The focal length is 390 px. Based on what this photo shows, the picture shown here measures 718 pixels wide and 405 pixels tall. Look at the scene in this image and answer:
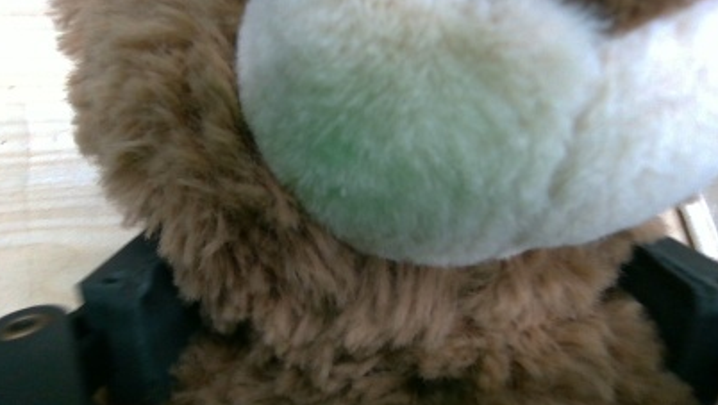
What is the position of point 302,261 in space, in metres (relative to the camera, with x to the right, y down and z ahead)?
(-0.009, 0.009, 0.063)

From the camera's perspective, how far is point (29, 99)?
131mm

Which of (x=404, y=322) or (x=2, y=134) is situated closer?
(x=404, y=322)

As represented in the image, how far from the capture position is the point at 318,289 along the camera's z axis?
6.3 cm

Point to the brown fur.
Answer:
(199, 165)

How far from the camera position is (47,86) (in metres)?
0.133

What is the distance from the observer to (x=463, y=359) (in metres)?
0.065

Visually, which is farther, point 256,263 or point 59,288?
point 59,288

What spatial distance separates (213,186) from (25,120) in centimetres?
11.5

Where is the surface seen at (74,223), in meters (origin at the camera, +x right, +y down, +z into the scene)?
(-0.093, 0.007, 0.125)

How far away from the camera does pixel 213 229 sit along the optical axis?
2.50 inches

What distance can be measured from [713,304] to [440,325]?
0.142ft

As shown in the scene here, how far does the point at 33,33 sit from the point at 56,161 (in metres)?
0.050

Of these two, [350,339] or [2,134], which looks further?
[2,134]

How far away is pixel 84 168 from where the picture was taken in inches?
5.10

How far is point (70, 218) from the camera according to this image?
0.411ft

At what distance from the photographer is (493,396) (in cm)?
6.4

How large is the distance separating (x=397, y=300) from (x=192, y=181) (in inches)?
1.51
